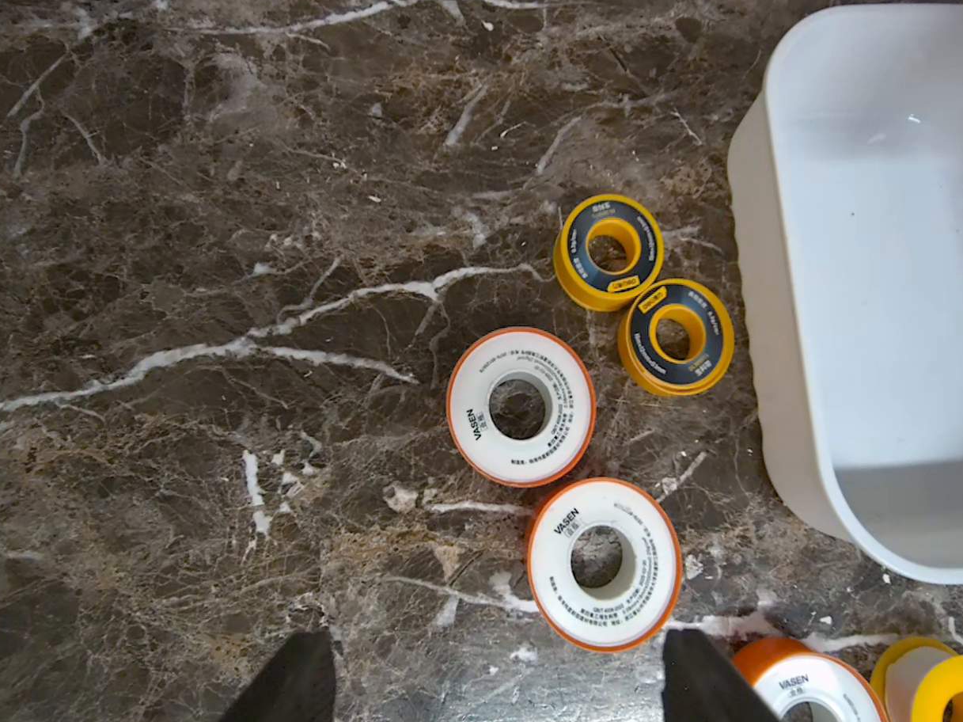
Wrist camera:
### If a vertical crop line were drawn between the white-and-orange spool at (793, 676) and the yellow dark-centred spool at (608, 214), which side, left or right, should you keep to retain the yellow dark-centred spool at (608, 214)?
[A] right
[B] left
B

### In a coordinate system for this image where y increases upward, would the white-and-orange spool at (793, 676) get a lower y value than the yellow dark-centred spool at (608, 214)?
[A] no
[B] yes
B

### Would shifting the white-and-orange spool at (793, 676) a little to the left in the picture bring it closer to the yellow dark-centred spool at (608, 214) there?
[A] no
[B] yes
B

